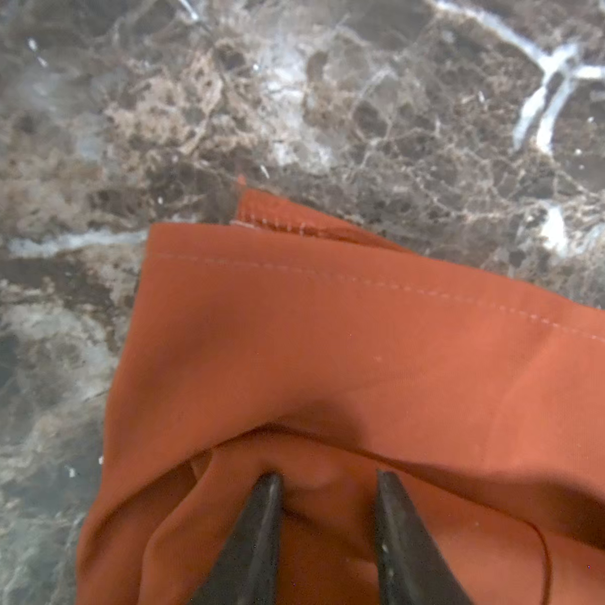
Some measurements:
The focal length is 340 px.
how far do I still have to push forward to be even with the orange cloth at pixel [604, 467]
approx. 0.4 inches
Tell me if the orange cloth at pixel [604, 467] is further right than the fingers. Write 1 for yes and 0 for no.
1
